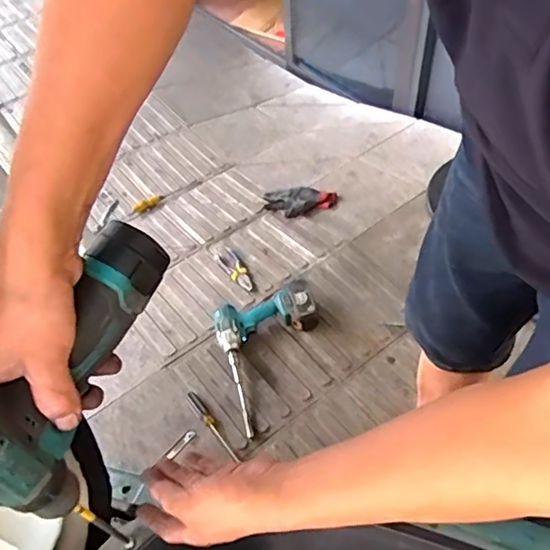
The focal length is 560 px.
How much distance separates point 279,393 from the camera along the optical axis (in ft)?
4.188

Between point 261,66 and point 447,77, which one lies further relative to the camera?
point 261,66

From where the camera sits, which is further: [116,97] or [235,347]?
[235,347]

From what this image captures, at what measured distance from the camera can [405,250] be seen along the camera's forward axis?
1473mm

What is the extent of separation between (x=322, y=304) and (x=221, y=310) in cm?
25.1

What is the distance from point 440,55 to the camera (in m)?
1.807

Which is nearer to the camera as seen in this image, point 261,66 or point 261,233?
point 261,233

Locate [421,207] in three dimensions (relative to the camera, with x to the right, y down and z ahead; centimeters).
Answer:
(40.5, -18.7, 155.8)

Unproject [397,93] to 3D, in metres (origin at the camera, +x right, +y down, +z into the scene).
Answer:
(0.438, -0.647, 2.018)

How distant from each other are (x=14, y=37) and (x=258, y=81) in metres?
1.076

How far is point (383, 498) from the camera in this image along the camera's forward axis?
0.378 metres

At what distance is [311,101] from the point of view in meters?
2.183

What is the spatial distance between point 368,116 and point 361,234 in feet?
2.141

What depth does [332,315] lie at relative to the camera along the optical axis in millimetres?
1382

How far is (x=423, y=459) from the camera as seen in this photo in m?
0.353

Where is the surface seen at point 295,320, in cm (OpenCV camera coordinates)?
(4.7, 10.6, 131.9)

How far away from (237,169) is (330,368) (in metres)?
0.868

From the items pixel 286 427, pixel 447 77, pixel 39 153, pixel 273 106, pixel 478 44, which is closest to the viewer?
pixel 478 44

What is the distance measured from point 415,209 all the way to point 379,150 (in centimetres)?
33.7

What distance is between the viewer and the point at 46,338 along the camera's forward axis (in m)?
0.345

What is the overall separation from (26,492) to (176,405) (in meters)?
0.925

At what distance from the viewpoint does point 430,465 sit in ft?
1.135

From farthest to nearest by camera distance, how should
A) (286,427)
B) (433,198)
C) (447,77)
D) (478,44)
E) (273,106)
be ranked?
(273,106) → (447,77) → (433,198) → (286,427) → (478,44)
